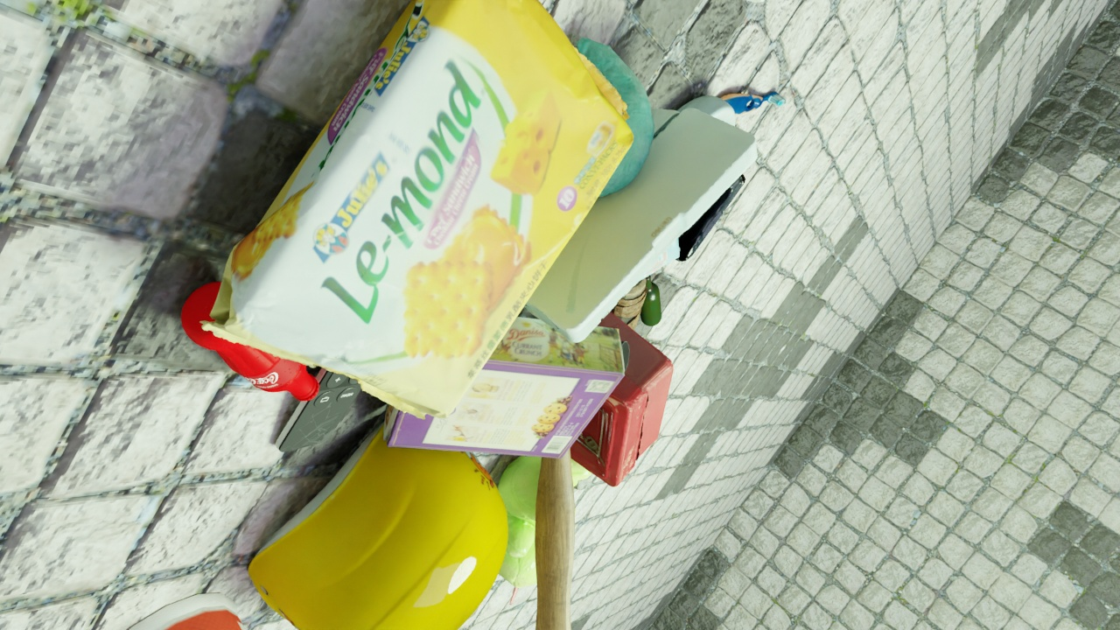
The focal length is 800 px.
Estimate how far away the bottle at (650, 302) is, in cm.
88.7
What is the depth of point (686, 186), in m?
0.672
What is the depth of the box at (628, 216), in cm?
57.5
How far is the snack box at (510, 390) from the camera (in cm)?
59.5
